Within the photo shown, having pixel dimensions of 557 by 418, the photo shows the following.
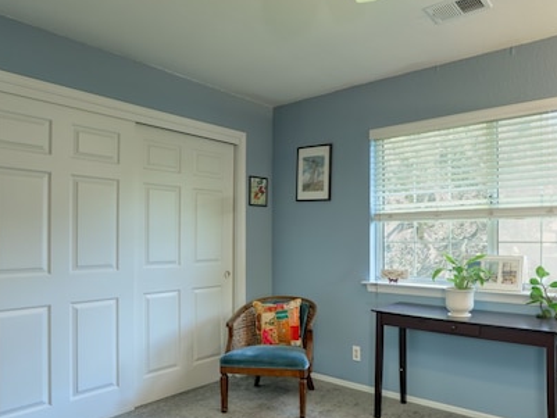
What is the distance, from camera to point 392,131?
3.01 m

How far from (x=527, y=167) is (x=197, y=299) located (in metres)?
2.65

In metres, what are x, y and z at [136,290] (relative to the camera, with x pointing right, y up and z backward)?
(-0.99, -0.60, -3.07)

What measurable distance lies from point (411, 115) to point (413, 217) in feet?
2.47

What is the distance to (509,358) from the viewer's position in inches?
92.4

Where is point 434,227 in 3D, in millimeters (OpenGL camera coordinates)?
(1158, -134, -2846)

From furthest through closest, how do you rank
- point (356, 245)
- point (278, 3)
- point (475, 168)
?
point (356, 245) → point (475, 168) → point (278, 3)

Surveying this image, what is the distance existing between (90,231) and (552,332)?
284cm

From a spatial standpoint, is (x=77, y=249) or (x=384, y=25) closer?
(x=384, y=25)

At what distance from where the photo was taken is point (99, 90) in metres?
2.91

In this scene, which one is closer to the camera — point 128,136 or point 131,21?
point 131,21

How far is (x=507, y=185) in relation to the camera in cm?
247

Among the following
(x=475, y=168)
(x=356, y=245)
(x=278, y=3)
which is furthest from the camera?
(x=356, y=245)

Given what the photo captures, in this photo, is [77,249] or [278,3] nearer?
[278,3]

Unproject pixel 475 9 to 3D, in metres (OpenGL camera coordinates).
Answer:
(1.05, 1.06, -2.07)

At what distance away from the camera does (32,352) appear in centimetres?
259

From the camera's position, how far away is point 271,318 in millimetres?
3158

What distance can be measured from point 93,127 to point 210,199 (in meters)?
1.00

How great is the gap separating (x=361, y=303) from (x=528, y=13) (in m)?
2.23

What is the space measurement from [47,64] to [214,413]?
2.43 m

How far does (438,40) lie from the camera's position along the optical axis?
2438mm

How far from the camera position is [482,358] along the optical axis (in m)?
2.46

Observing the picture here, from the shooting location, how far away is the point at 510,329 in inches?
80.0
